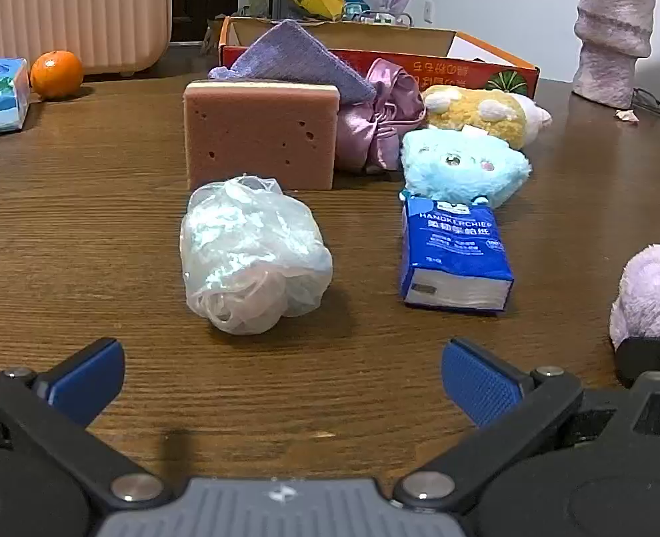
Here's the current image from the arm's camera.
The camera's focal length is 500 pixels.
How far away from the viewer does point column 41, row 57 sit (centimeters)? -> Approximately 47 centimeters.
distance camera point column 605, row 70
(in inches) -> Approximately 26 inches.
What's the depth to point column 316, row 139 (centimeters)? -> Approximately 32 centimeters.
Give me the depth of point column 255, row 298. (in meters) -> Approximately 0.20 meters.
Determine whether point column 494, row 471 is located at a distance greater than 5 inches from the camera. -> No.
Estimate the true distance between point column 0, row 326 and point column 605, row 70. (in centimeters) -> Approximately 83 centimeters.
